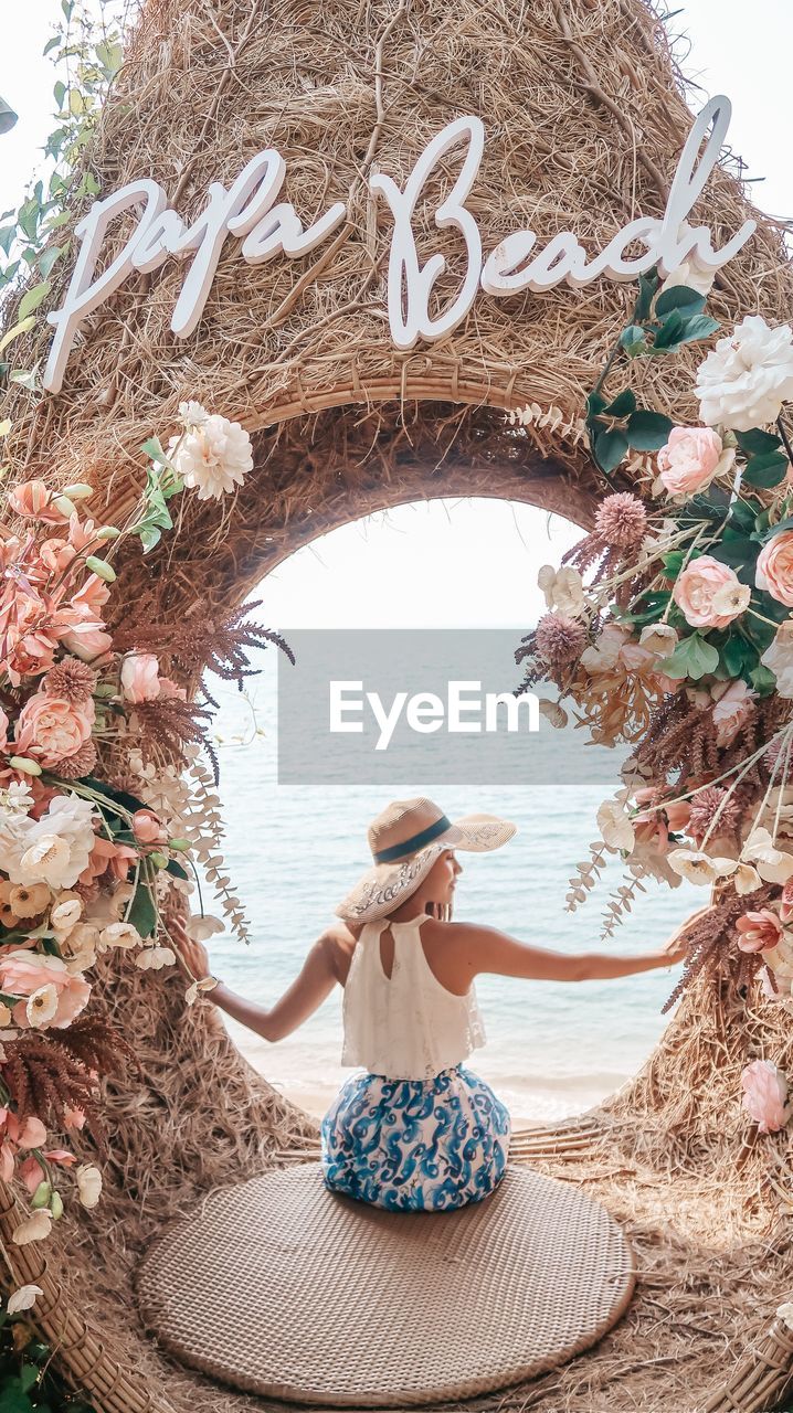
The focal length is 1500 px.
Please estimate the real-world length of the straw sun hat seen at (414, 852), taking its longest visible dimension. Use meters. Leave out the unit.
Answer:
0.40
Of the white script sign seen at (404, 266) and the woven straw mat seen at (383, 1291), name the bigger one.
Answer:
white script sign
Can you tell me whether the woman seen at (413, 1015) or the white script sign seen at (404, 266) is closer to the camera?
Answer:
white script sign
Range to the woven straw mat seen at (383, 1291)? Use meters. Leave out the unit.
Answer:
3.03
